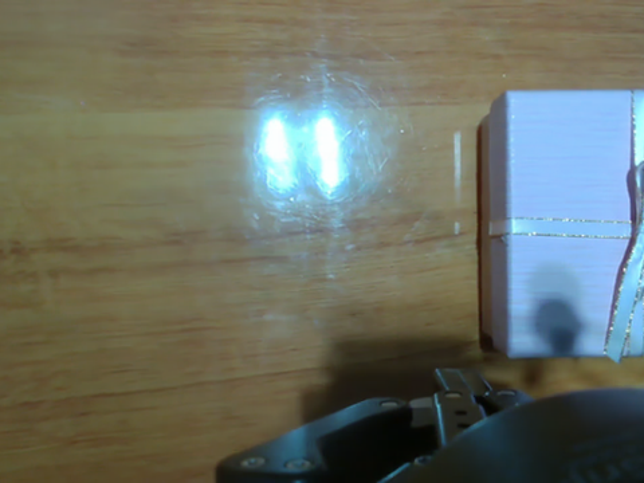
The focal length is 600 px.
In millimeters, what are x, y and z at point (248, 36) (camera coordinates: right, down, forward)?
(-49, -137, 410)

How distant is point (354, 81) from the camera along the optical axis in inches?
16.16

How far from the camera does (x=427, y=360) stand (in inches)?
16.27

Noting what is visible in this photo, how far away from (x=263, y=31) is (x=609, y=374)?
33.3 cm

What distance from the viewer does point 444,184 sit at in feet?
1.350

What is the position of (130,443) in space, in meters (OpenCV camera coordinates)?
(-0.128, 0.135, 0.415)

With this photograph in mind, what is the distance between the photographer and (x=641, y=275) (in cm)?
33.0

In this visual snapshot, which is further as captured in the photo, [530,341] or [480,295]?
[480,295]

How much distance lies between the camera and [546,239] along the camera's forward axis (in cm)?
33.5

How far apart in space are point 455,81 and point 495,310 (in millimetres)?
159

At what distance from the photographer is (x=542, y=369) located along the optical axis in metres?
0.411

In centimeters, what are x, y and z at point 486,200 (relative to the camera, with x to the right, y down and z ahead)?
(10.9, -2.7, 39.7)

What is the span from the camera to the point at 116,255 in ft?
1.359

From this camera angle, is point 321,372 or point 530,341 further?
point 321,372

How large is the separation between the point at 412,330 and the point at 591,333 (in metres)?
0.119

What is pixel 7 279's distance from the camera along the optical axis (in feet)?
1.362

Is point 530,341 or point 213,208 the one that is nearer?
point 530,341

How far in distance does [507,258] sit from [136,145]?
25.1cm

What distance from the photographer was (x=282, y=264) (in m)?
0.414

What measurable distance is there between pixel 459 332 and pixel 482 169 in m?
0.112

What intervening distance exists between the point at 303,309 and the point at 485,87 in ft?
0.640
